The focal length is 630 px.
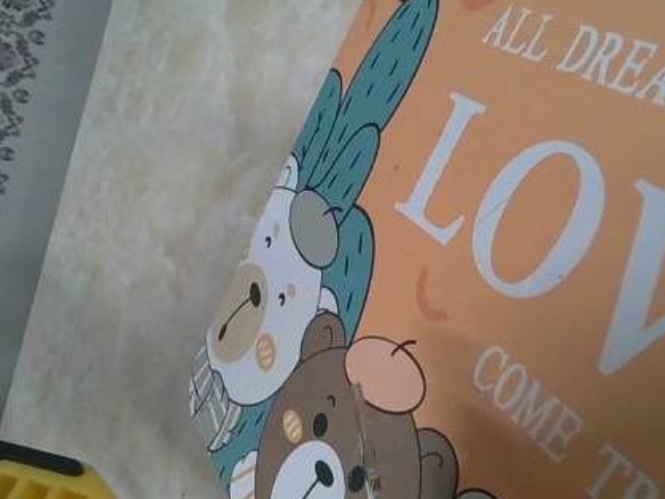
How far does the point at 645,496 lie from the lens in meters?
0.072

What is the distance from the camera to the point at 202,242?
356mm

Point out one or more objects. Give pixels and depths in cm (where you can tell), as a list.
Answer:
- tin lid (635, 283): 8.0 cm
- key (368, 466)

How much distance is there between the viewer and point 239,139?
0.348 m

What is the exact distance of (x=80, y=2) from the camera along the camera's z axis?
2.220ft

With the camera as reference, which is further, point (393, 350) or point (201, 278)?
point (201, 278)

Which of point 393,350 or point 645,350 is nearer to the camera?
point 645,350

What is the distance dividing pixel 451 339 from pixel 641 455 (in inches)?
1.44

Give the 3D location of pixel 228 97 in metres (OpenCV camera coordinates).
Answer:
(-0.059, -0.086, 0.373)

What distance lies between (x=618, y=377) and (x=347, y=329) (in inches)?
2.28

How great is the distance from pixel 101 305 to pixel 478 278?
1.348ft

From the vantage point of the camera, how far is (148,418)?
36.1 cm

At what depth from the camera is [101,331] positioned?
1.485 ft

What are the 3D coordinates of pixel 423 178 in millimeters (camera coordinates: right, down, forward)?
(17, -13, 118)

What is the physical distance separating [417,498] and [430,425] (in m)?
0.012

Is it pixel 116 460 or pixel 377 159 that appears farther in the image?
pixel 116 460

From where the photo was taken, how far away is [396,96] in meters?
0.131

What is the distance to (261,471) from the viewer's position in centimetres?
13.6
